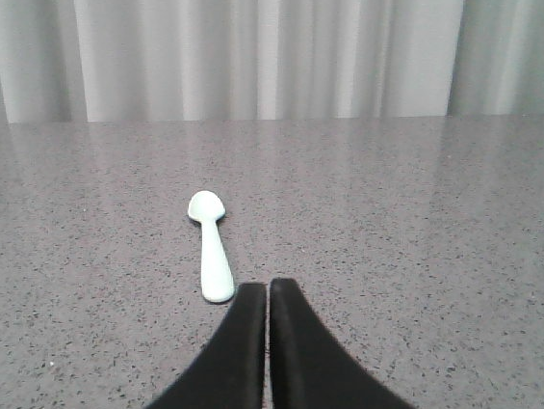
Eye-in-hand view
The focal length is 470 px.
Q1. Find the distance between the spot at (243, 209) and the camera.
A. 18 inches
B. 10 inches
A1. A

Q2. Estimate the camera's range to the spot at (384, 394).
A. 8 inches
B. 5 inches
C. 14 inches
D. 3 inches
A2. D

Q3. Quick one: depth of the spot at (173, 89)?
A. 70 inches
B. 30 inches
C. 108 inches
D. 46 inches
A3. B

Q4. Tell me the distance from the camera to the spot at (220, 185).
A. 20 inches
B. 42 inches
A4. A

Q5. i need the depth for the spot at (320, 66)
A. 14 inches
B. 3 inches
C. 30 inches
D. 6 inches
A5. C

Q6. Distance from camera: which is greater, the spot at (426, 109) or the spot at (421, 377)?
A. the spot at (421, 377)
B. the spot at (426, 109)
A6. B

Q7. What is the distance between the spot at (243, 209) and the spot at (173, 89), measured point to point?
A. 15 inches
B. 7 inches
A7. A

